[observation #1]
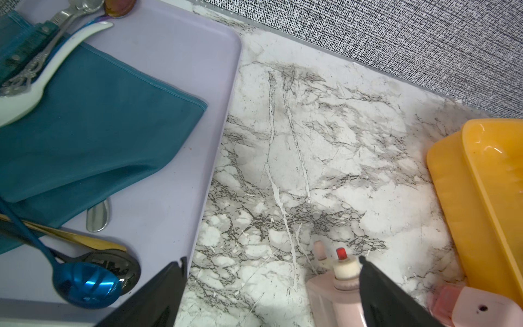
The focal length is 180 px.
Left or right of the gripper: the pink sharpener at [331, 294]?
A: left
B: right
B: right
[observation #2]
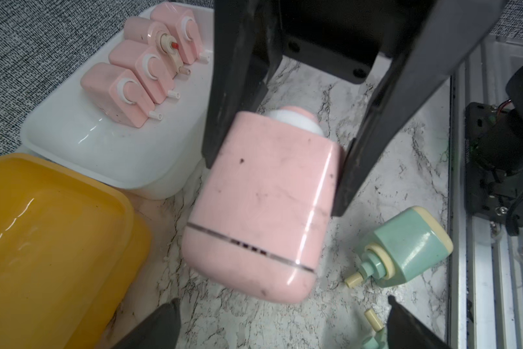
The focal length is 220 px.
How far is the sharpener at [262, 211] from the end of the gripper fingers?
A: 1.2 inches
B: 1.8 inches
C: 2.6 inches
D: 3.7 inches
B: 1.8 inches
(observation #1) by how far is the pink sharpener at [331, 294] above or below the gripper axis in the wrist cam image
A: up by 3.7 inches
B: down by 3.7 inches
B: down by 3.7 inches
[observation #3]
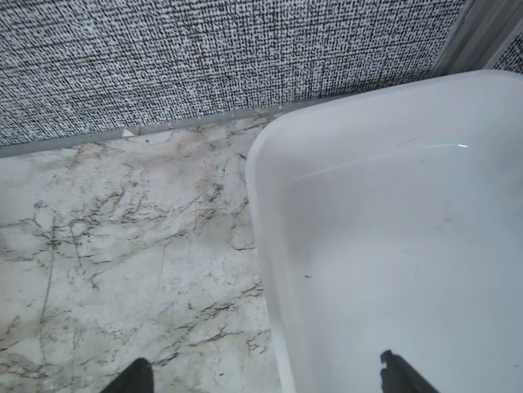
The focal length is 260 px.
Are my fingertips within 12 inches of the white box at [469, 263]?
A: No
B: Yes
B: Yes
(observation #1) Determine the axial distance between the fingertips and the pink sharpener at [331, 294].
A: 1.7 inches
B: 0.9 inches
A: 1.7 inches
